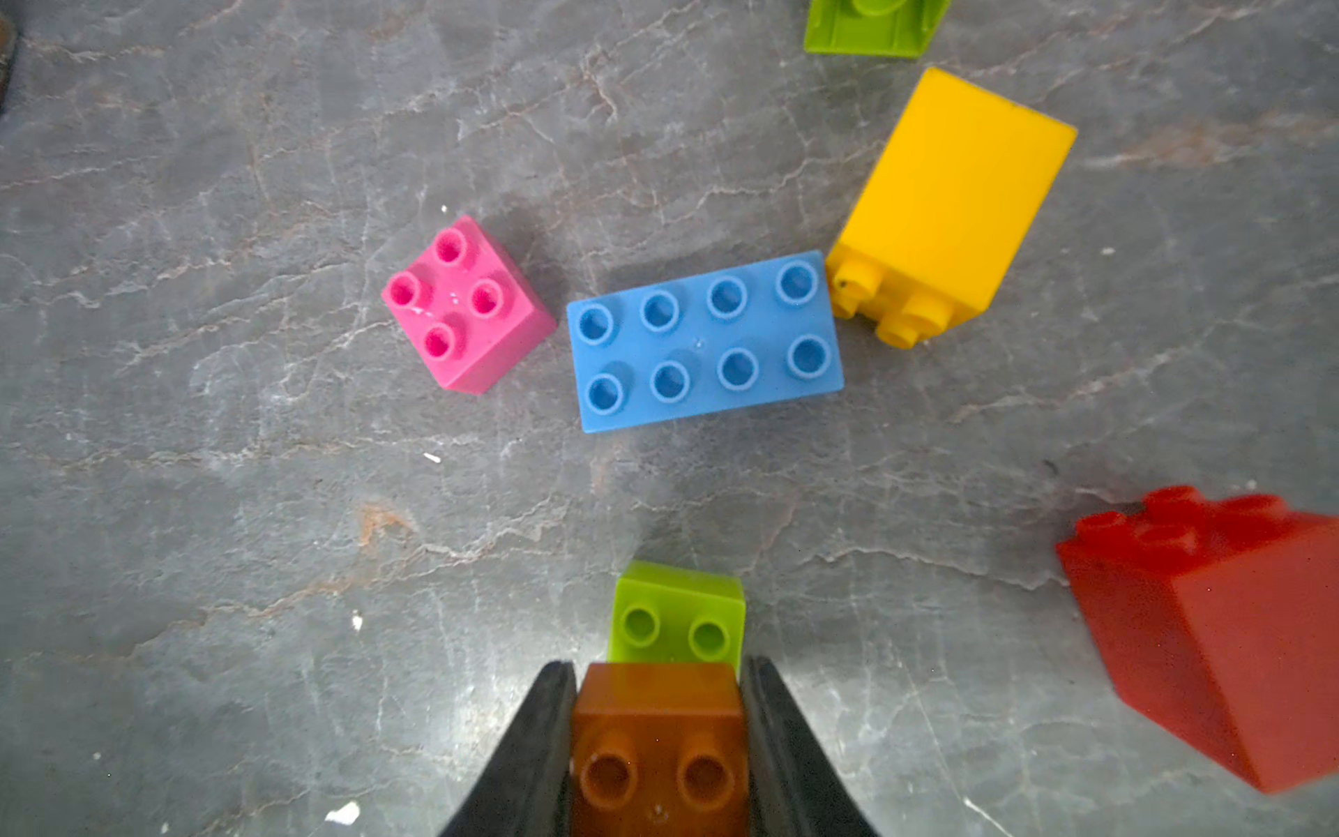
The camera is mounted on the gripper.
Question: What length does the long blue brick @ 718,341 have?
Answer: 6.4 centimeters

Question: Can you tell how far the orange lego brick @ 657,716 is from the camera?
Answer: 8.0 centimeters

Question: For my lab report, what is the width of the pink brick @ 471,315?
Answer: 3.2 centimeters

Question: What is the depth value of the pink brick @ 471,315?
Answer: 12.3 centimeters

